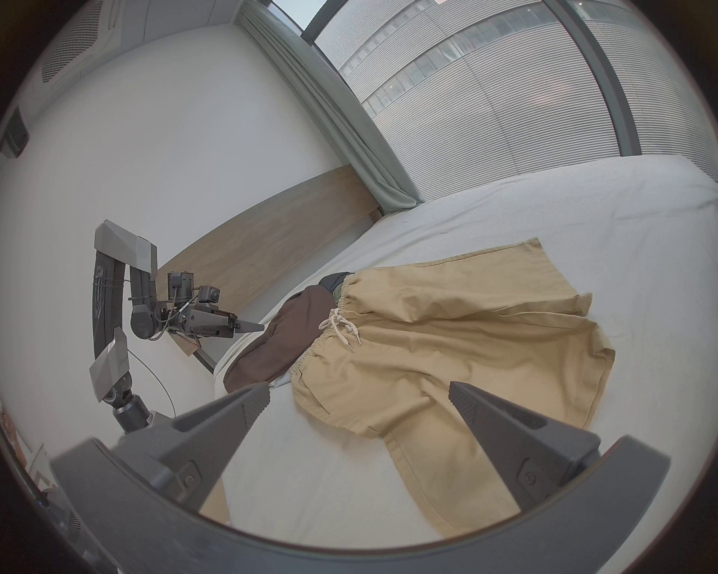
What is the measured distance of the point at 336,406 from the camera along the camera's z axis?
0.833ft

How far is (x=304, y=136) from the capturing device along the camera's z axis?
1.099 metres

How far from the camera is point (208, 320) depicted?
28.6cm

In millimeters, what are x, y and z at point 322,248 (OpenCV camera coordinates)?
(-213, -234, 1137)

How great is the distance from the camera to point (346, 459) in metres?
0.187

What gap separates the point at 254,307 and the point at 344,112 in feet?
4.161

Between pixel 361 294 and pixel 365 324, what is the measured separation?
6.4 cm

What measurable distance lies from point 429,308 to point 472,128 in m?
1.146

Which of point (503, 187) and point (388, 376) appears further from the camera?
point (503, 187)

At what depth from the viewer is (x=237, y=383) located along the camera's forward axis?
0.422 meters

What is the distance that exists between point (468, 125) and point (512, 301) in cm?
115.5

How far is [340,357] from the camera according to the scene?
1.144 feet

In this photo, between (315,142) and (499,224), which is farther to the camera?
(315,142)

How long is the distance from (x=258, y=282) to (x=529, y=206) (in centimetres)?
111.1

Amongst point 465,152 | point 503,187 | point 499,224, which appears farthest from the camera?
point 465,152

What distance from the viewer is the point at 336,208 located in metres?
1.182

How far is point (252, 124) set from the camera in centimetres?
88.5

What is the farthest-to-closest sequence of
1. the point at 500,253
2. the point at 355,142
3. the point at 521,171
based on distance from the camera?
the point at 355,142
the point at 521,171
the point at 500,253

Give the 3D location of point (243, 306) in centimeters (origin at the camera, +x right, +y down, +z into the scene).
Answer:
(-54.7, 9.1, 84.5)

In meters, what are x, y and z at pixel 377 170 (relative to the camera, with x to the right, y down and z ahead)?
(0.129, -0.751, 1.131)

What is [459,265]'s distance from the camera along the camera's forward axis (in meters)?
0.385

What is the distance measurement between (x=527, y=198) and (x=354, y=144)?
40.76 inches

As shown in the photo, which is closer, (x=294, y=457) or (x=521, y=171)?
(x=294, y=457)
